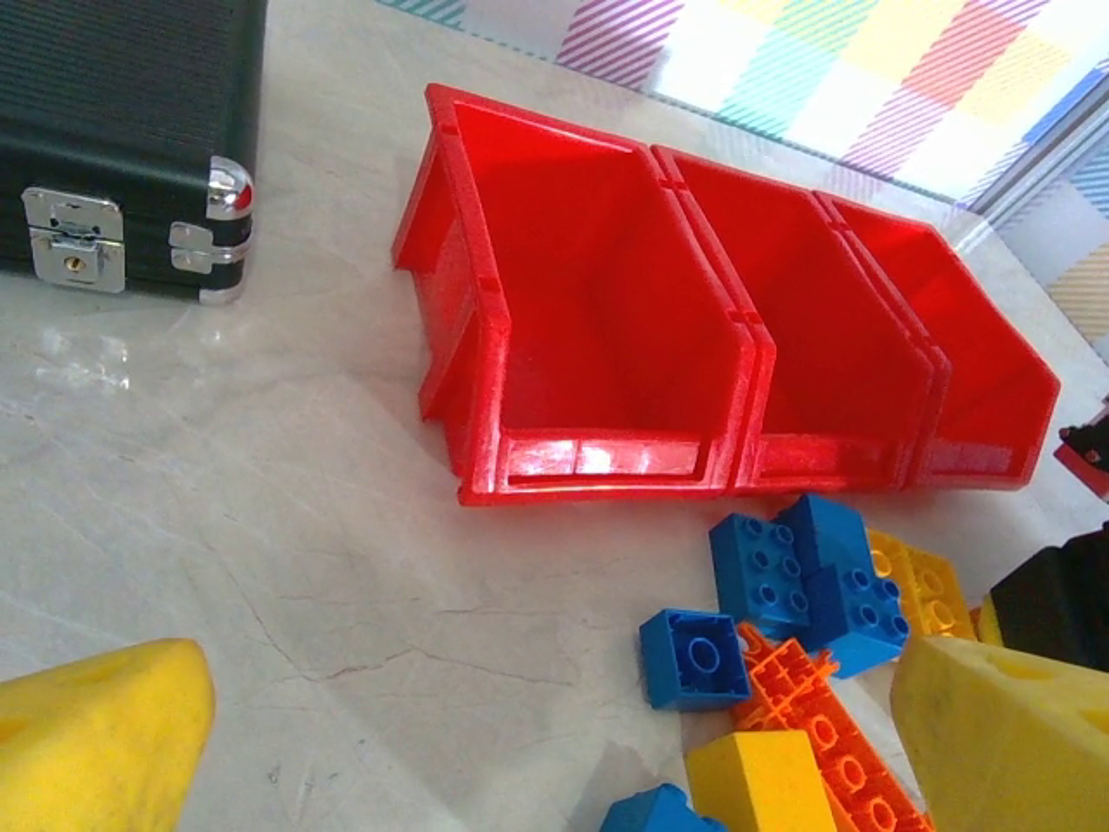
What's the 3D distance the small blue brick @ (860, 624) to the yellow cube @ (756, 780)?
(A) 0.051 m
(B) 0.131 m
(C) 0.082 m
(C) 0.082 m
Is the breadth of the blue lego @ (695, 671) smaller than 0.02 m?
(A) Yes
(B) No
(B) No
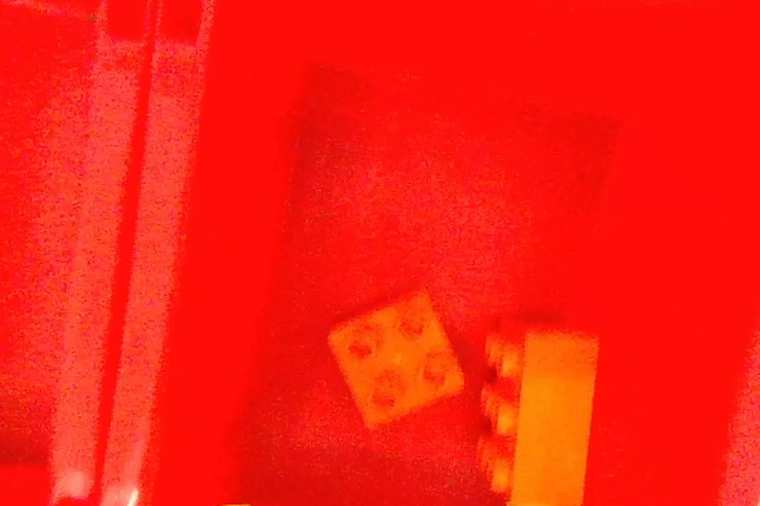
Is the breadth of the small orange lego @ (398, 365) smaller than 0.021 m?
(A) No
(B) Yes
(A) No
